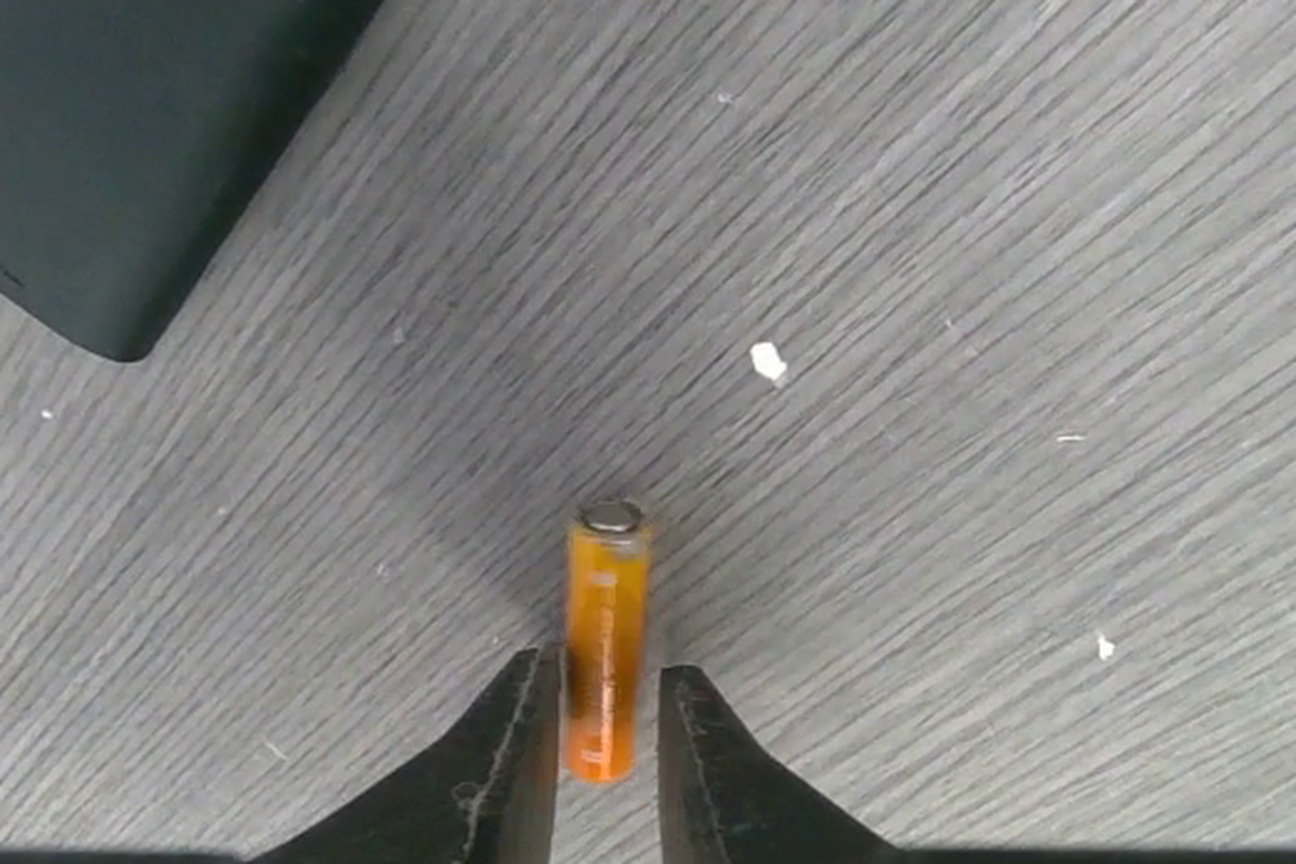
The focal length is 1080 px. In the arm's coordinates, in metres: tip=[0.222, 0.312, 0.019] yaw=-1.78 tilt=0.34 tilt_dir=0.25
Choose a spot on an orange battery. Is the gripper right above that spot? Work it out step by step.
Orange battery: at (609, 532)
Where the gripper would land: (605, 686)
Offset right in the image ≈ 0.000 m
Offset up in the image ≈ 0.024 m
Image right, in the arm's axes = (cos(yaw), sin(yaw)) = (cos(-1.78), sin(-1.78)) = (-0.208, -0.978)
Image up, in the arm's axes = (-sin(yaw), cos(yaw)) = (0.978, -0.208)
Move = offset right × image right + offset up × image up = 0.000 × (-0.208, -0.978) + 0.024 × (0.978, -0.208) = (0.023, -0.005) m
Target = tip + move = (0.222, 0.312) + (0.023, -0.005) = (0.245, 0.307) m
Distance to move = √(0.023² + (-0.005)²) = 0.024 m
Lined up (within 0.02 m)? 0.024 ≥ 0.02, so no
